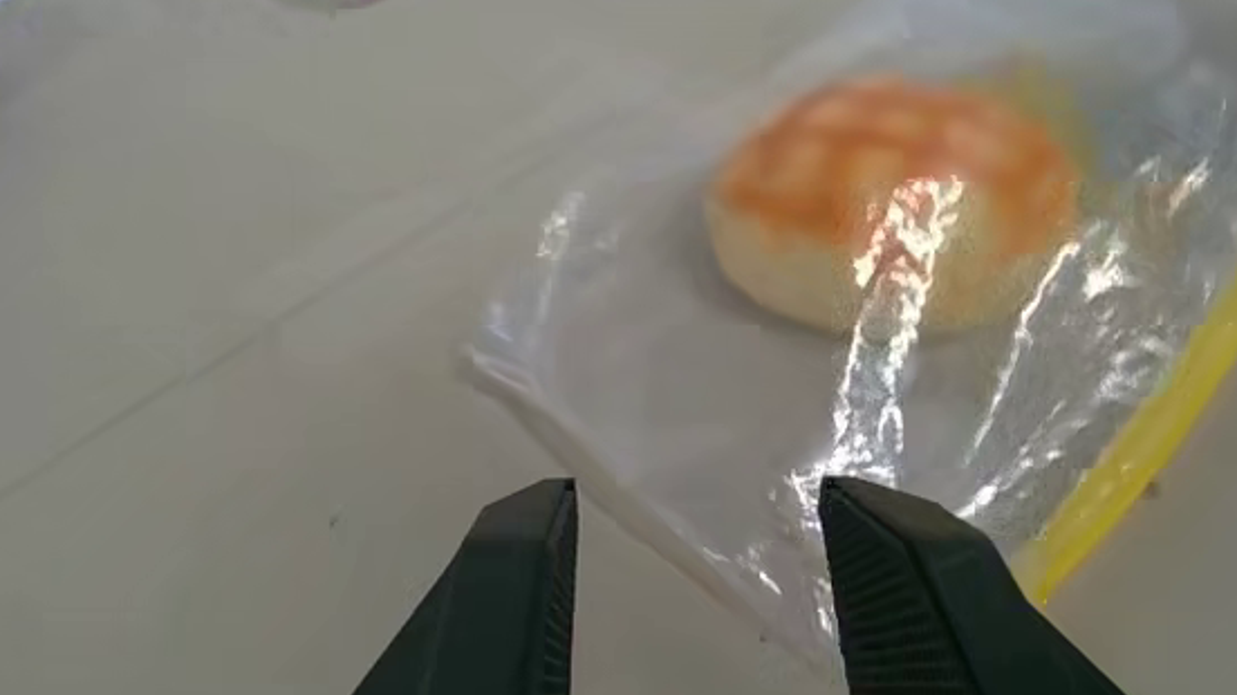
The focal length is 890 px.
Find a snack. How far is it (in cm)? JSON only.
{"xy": [893, 202], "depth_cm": 21.1}
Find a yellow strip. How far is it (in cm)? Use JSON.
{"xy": [1161, 422], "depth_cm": 18.1}
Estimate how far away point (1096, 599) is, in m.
0.158
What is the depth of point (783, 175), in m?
0.221
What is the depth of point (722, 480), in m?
0.186
